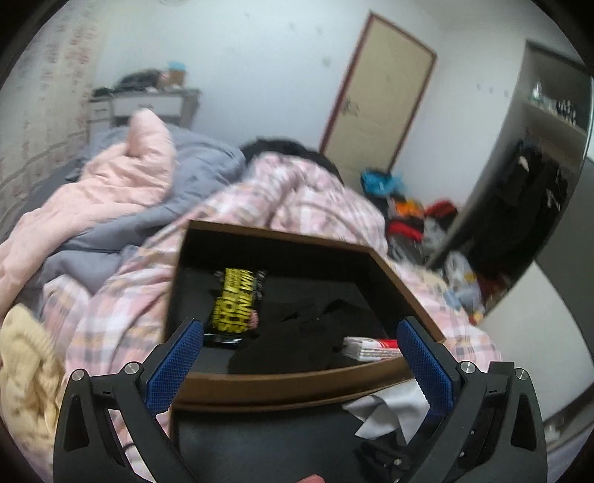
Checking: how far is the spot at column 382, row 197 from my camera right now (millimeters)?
I'd estimate 1923 mm.
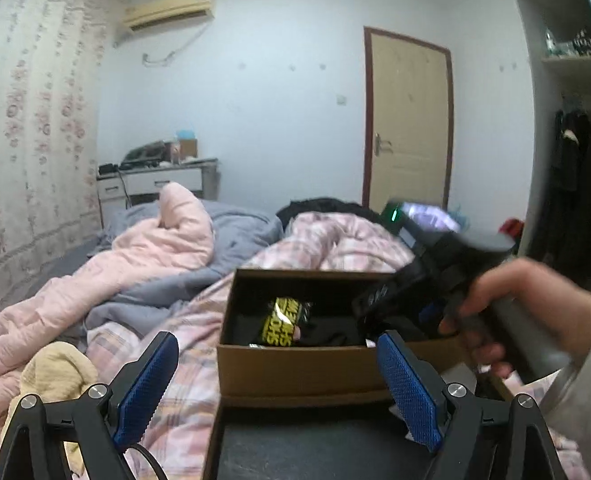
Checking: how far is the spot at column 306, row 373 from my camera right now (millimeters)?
I'd estimate 232 mm.
